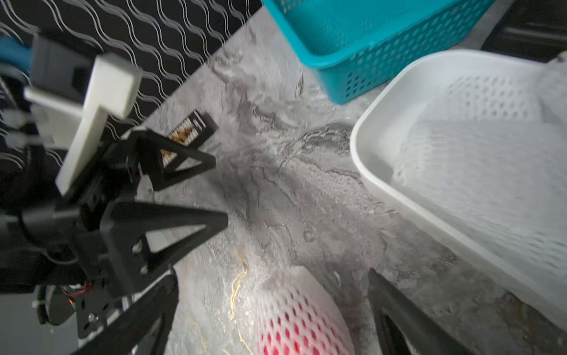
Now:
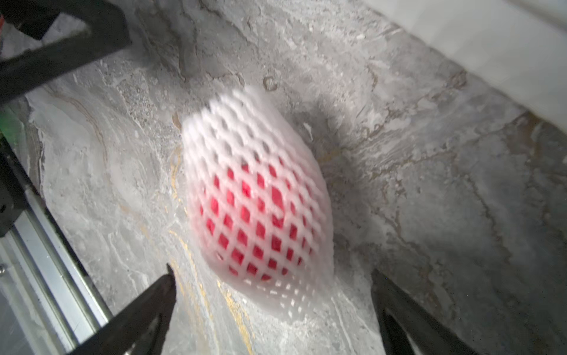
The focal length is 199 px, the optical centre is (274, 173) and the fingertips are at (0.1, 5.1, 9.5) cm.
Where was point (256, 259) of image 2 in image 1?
out of view
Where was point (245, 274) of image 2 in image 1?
out of view
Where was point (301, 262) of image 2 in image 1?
out of view
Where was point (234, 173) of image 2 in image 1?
[289, 334]
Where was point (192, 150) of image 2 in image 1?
[264, 311]
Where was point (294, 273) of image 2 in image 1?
out of view
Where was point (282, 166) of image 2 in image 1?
[319, 331]
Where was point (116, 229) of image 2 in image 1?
[182, 340]
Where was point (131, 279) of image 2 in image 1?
out of view
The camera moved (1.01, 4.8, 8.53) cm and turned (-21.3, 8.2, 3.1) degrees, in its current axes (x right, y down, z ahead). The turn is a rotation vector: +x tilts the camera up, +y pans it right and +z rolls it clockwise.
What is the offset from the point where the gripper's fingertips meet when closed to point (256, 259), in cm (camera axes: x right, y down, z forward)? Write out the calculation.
In image 1: out of view, so can't triangulate
Estimated depth ≈ 9.5 cm
Right of the camera ≈ -0.9 cm
Down from the camera ≈ 3.8 cm
From the fingertips = (right, down, depth) − fingertips = (-0.9, 3.8, 9.5) − (0.1, 5.1, 9.5) = (-1.0, -1.3, 0.0) cm
If I closed now, would that point be between the fingertips? maybe
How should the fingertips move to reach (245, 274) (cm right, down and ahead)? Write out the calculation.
In image 1: out of view, so can't triangulate
Estimated depth ≈ 9.7 cm
Right of the camera ≈ -1.4 cm
Down from the camera ≈ 4.6 cm
From the fingertips = (right, down, depth) − fingertips = (-1.4, 4.6, 9.7) − (0.1, 5.1, 9.5) = (-1.5, -0.5, 0.2) cm
If I closed now, would that point be between the fingertips? yes
